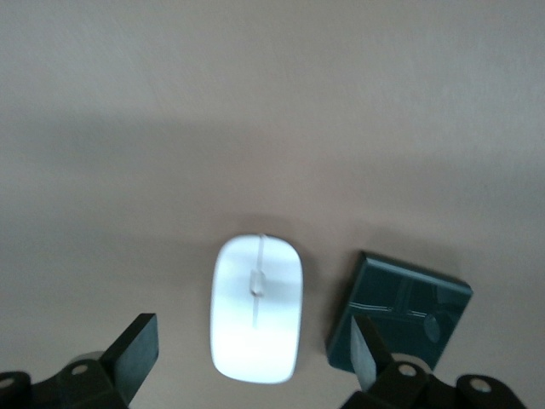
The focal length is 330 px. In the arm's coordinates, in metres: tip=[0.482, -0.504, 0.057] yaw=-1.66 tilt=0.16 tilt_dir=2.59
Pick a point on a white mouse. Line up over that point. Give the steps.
White mouse: at (256, 306)
Going straight down, the gripper lands at: (263, 293)
Error right in the picture ≈ -0.004 m
Error up in the picture ≈ -0.008 m
Picture right, in the arm's axes = (cos(yaw), sin(yaw)) = (cos(-1.66), sin(-1.66)) = (-0.089, -0.996)
Picture up, in the arm's axes = (-sin(yaw), cos(yaw)) = (0.996, -0.089)
Move = error right · picture right + error up · picture up = -0.004 · (-0.089, -0.996) + (-0.008) · (0.996, -0.089) = (-0.008, 0.005) m
Goal = tip + move = (0.482, -0.504) + (-0.008, 0.005) = (0.474, -0.499) m
Distance to move = √((-0.008)² + 0.005²) = 0.009 m
Lined up already (within 0.02 m)? 0.009 < 0.02, so yes
